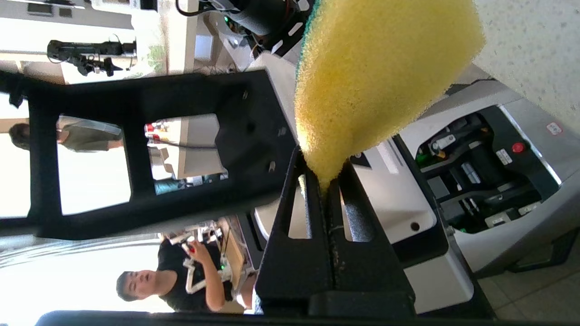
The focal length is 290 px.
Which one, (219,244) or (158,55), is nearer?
(158,55)

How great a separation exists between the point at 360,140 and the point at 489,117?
3.011 ft

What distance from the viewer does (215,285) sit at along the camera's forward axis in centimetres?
183.6

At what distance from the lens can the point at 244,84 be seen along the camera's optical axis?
0.655 feet

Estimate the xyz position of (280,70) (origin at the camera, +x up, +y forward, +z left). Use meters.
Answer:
(0.067, 0.211, 0.008)

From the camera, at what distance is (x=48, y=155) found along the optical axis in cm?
14.2

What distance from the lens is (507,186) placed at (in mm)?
850

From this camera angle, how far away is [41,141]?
144 mm

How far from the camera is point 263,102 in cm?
19.2

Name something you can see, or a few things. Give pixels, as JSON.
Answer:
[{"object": "yellow sponge", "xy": [381, 73]}]

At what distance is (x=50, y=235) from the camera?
0.424ft

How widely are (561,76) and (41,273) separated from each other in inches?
147.71

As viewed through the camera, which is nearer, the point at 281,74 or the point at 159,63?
the point at 281,74

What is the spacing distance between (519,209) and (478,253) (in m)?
0.181

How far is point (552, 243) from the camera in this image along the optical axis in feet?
2.730

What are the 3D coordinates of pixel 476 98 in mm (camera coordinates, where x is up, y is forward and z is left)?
(193, 860, -545)

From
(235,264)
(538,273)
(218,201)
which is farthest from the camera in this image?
(235,264)

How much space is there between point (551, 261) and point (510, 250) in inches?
3.60
